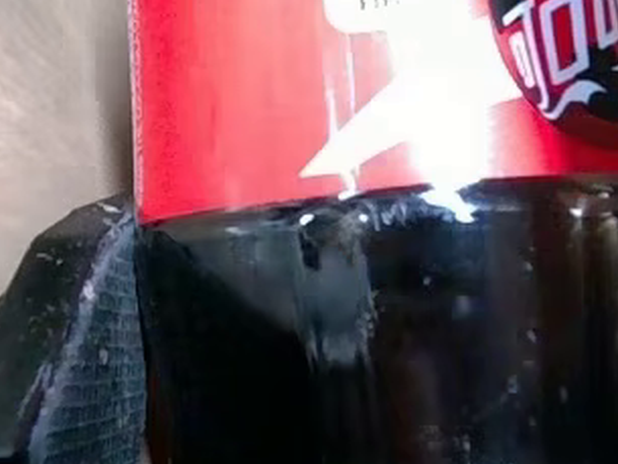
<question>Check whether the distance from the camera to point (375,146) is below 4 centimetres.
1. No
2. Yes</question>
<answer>1.</answer>
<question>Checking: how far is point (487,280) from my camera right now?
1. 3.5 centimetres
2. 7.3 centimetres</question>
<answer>2.</answer>
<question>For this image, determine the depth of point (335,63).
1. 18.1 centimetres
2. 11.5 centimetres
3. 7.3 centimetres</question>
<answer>3.</answer>
